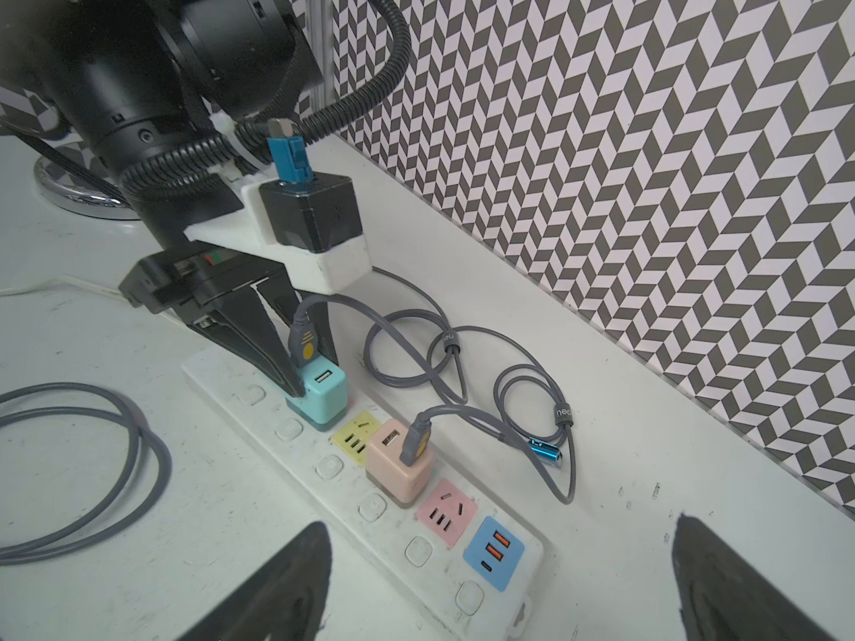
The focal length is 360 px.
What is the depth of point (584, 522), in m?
0.33
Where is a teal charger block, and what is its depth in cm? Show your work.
Pixel: (321, 406)
Edge pixels: (301, 416), (340, 369)
Apparent size = sqrt((340 - 301)**2 + (416 - 369)**2) = 61 px
Real size ~ 4.5 cm
Depth = focal length * real size / apparent size = 360 * 4.5 / 61 = 26.6 cm
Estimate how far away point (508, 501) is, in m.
0.32
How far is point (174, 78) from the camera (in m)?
0.18
